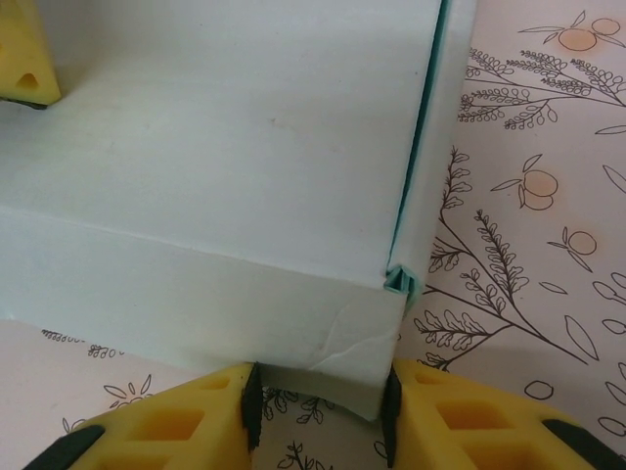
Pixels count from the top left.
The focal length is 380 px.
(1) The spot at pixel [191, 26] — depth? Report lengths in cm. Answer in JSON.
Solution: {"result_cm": 10.9}
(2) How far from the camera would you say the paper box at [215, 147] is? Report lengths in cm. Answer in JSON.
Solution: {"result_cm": 8.8}
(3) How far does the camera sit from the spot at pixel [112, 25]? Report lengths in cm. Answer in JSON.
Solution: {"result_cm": 11.1}
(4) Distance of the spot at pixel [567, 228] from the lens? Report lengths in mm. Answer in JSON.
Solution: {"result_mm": 105}
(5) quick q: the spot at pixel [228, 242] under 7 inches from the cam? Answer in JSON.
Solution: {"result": true}
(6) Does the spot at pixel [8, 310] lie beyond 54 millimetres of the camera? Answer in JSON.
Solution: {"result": true}
